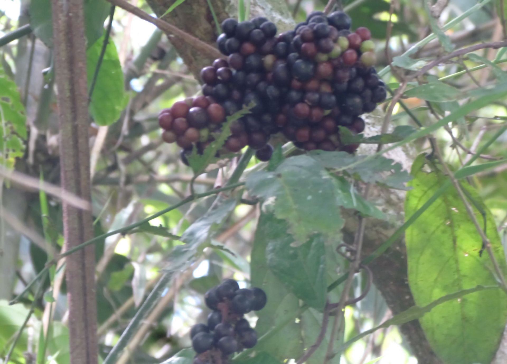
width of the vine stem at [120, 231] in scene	3 mm.
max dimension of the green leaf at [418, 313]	108 mm.
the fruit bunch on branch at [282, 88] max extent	141 mm.
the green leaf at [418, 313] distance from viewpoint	511 mm.
